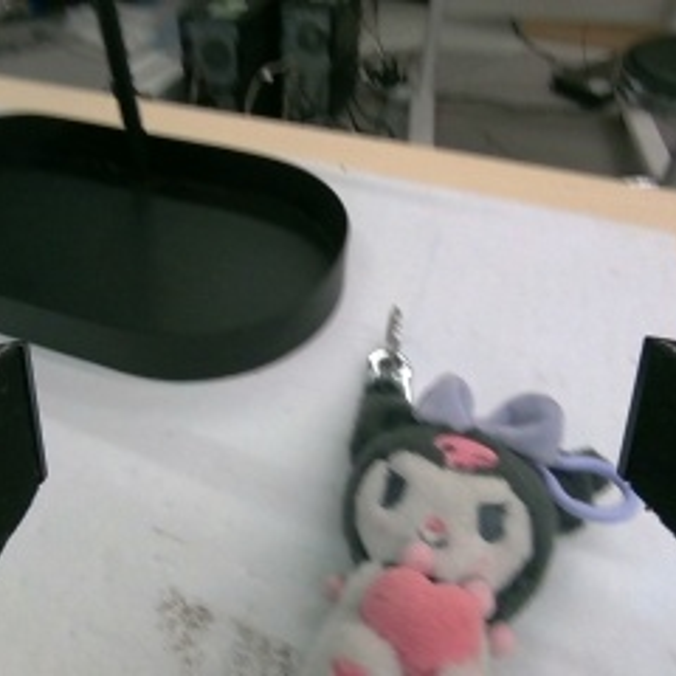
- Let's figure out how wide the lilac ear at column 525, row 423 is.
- Around 0.9in, I'd say.
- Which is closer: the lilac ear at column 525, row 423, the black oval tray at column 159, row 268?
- The lilac ear is closest.
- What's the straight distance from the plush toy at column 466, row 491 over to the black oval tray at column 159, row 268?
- 8.2in
